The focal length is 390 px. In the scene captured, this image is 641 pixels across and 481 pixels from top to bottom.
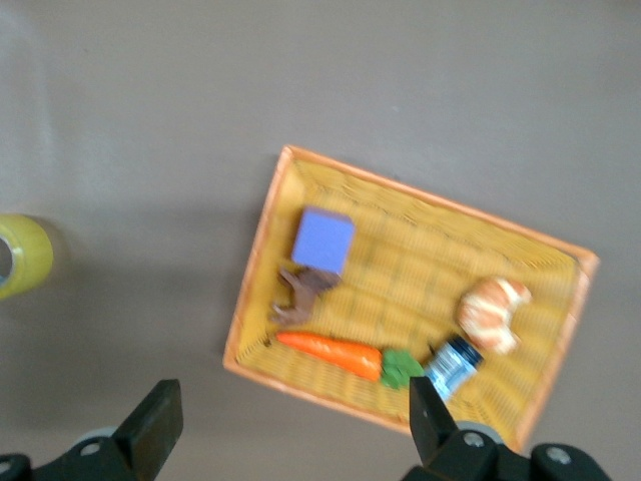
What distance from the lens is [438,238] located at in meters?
0.502

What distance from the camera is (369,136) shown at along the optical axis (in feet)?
1.614

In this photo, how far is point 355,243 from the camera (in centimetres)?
50.4

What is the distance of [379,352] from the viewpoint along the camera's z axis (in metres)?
0.510

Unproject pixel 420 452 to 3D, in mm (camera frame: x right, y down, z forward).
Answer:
(33, 72, 132)

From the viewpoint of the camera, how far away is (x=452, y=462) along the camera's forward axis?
0.308 feet

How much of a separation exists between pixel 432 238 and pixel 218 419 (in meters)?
0.386

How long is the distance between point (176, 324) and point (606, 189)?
0.594 meters

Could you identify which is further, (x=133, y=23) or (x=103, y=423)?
(x=103, y=423)

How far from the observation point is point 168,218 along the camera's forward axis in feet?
1.674

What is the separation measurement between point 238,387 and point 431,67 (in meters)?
0.492

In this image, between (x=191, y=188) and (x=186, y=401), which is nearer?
(x=191, y=188)

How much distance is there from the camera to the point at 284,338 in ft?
1.657

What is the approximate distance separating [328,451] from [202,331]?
0.804 feet

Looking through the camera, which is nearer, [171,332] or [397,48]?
[397,48]

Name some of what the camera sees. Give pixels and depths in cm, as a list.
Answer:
- yellow basket (402, 270): 50.8 cm

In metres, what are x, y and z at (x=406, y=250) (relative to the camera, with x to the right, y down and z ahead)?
(0.108, 0.010, 0.504)

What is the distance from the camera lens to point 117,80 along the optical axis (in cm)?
48.9
